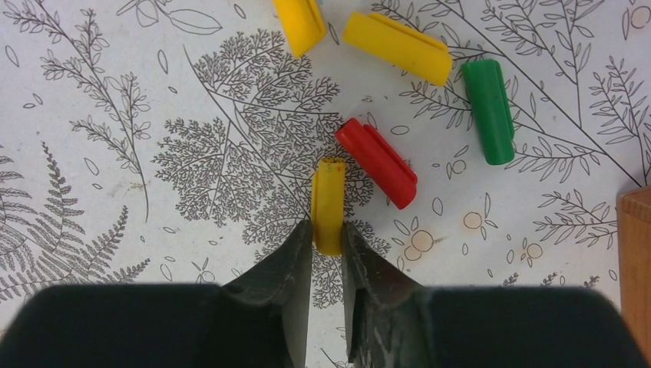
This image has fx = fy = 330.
The estimated depth of the yellow cap at x=328, y=201 from the camera is 13.8 cm.
The red cap at x=376, y=162 has a depth from the camera of 13.4 cm.
The green cap at x=488, y=111 is at a depth of 12.6 cm.
